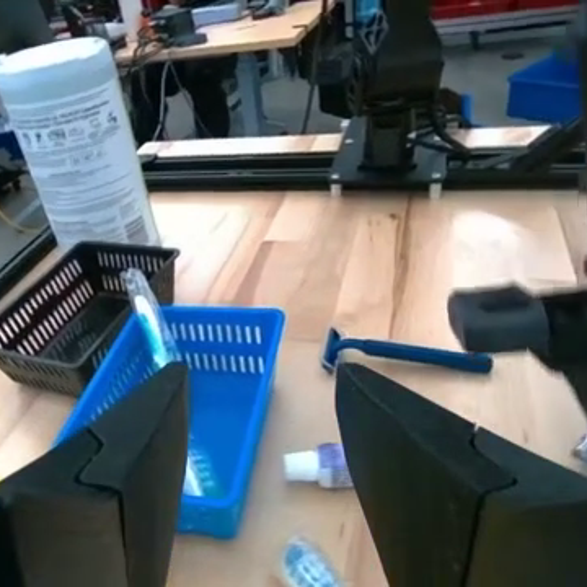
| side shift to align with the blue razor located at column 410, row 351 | right: 13 cm |
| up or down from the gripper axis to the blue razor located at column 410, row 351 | down |
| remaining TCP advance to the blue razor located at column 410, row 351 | 24 cm |
